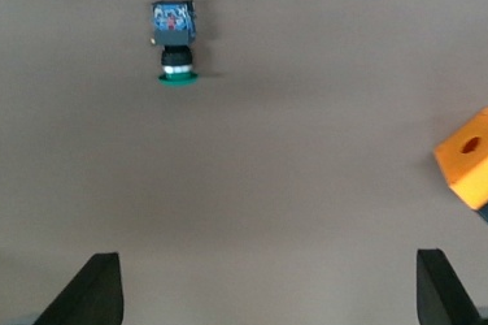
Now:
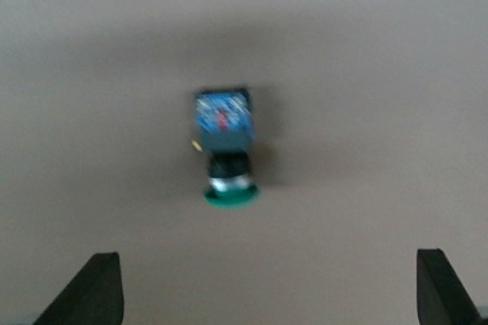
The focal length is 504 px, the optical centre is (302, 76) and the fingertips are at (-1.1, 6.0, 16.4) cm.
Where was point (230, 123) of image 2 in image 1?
[176, 24]
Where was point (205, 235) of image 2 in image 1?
[158, 108]
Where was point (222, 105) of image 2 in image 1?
[171, 12]
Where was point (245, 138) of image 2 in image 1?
[187, 36]
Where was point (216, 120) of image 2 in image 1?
[166, 22]
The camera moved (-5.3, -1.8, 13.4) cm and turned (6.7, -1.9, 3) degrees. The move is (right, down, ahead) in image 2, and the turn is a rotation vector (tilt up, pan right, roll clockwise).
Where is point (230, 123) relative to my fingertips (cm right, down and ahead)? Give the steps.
Match in image 1: (176, 24)
Lens distortion: small
Corrected for the turn = (176, 24) rotated by (-6.7, 1.9, -3) degrees = (193, 89)
Disparity in x = 193 − 230 = -37 px
Pixels from centre = 193 − 302 = -109 px
Depth = (focal length × move right − pixels from centre × move ahead) / disparity = (504 × (-5.3) − (-109) × 13.4) / (-37) = (-2671.2 − (-1460.6)) / (-37) = -1210.6 / (-37) = 32.7 cm
Right of the camera = (x − centre x) × depth / focal length = (230 − 302) × 32.7 / 504 = -4.7 cm
Down from the camera = (y − centre y) × depth / focal length = (123 − 76) × 32.7 / 504 = 3.0 cm
From the fingertips = (right, down, depth) − fingertips = (-4.7, 3.0, 32.7) − (-1.1, 6.0, 16.4) = (-3.6, -3.0, 16.3) cm
Is that point where the fingertips would close? no
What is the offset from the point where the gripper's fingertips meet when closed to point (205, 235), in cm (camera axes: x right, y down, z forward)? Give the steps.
Match in image 1: (158, 108)
Lens distortion: small
Corrected for the turn = (158, 108) rotated by (-6.7, 1.9, -3) degrees = (177, 174)
Disparity in y = 174 − 235 = -61 px
Pixels from centre = 174 − 76 = 98 px
Depth = (focal length × move down − pixels from centre × move ahead) / disparity = (504 × (-1.8) − 98 × 13.4) / (-61) = (-907.2 − 1313.2) / (-61) = -2220.4 / (-61) = 36.4 cm
Right of the camera ≈ -7.1 cm
Down from the camera ≈ 11.6 cm
From the fingertips = (right, down, depth) − fingertips = (-7.1, 11.6, 36.4) − (-1.1, 6.0, 16.4) = (-6.0, 5.6, 20.0) cm
Is that point where the fingertips would close? no
